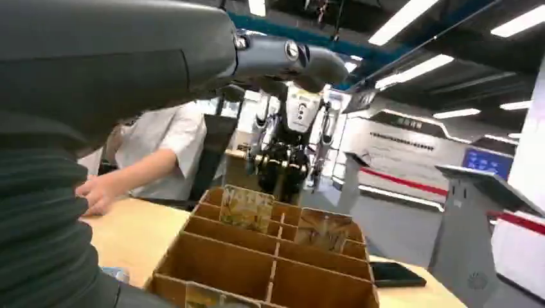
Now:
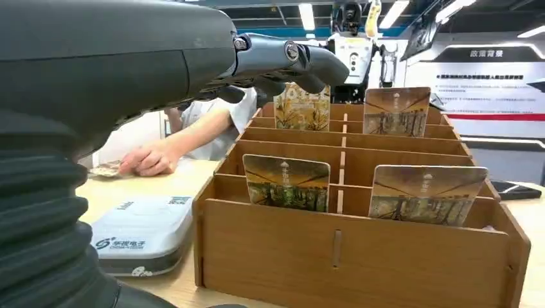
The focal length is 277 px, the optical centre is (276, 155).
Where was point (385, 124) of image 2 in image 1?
[314, 236]
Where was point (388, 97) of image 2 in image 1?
[320, 217]
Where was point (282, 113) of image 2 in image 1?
[228, 209]
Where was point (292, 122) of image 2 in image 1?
[236, 218]
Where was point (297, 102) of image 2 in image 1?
[243, 204]
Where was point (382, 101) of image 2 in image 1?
[314, 219]
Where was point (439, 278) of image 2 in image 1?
out of view
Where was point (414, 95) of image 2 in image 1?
[340, 220]
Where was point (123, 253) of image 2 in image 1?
out of view
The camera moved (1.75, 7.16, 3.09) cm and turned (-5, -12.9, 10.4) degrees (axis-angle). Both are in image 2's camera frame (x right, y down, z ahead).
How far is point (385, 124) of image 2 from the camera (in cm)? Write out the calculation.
In image 1: (314, 236)
Lens distortion: small
With the camera's turn undone = (314, 236) rotated by (5, 12.9, -10.4) degrees = (392, 200)
Shift in y = 200 - 124 = 76 px
Pixels from centre = 200 - 155 = 45 px
Depth = (focal length * move down - pixels from centre * move ahead) / shift = (277 * 7.16 - 45 * 3.09) / 76 = (1983.32 - 139.05) / 76 = 1844.27 / 76 = 24.3 cm
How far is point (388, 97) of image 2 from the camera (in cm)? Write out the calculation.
In image 1: (320, 217)
Lens distortion: small
With the camera's turn undone = (320, 217) rotated by (5, 12.9, -10.4) degrees = (395, 180)
Shift in y = 180 - 97 = 83 px
Pixels from centre = 180 - 155 = 25 px
Depth = (focal length * move down - pixels from centre * move ahead) / shift = (277 * 7.16 - 25 * 3.09) / 83 = (1983.32 - 77.25) / 83 = 1906.07 / 83 = 23.0 cm
